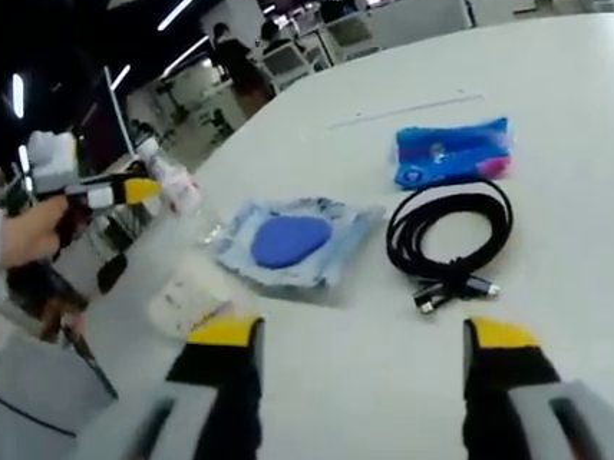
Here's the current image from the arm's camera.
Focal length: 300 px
Depth reading at the spot at pixel (238,102)?
Answer:
~400.0 cm
From where this photo was taken, how far away is the spot at pixel (596,78)?
Answer:
~25.2 cm
Need the closer of the spot at pixel (205,242) and the spot at pixel (429,427) to the camera.
Answer:
the spot at pixel (429,427)
Could you check if the spot at pixel (310,442) is closer to the camera than 10 cm? Yes or no?
Answer:
no
